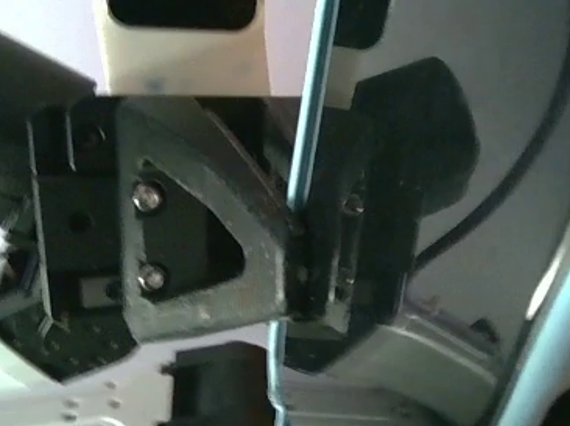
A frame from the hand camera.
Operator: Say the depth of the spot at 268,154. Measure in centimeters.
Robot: 16.6 cm
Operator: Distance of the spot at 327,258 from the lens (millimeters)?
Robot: 107 mm
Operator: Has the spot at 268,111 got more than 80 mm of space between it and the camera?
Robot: Yes
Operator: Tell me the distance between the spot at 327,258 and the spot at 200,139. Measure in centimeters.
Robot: 5.0 cm
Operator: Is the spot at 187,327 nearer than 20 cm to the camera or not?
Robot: Yes
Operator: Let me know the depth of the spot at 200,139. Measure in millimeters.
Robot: 141 mm
